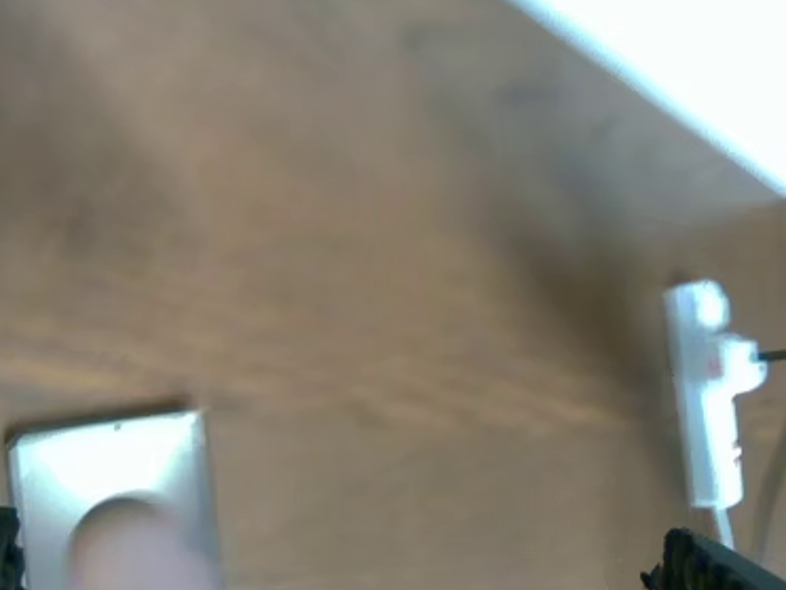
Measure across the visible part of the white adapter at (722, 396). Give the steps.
Real size ≈ 20.9 cm
Edges: (708, 282), (736, 505)
Size in pixels = √((736 − 708)² + (505 − 282)²) = 225 px
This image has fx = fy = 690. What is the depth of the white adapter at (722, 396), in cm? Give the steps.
Distance from the camera = focal length × real size / size in pixels = 690 × 20.9 / 225 = 64.1 cm
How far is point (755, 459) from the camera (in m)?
0.750
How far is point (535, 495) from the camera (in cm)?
47.1
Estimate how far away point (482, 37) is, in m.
0.520
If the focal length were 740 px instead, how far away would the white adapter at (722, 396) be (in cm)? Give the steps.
Distance from the camera = focal length × real size / size in pixels = 740 × 20.9 / 225 = 68.7 cm
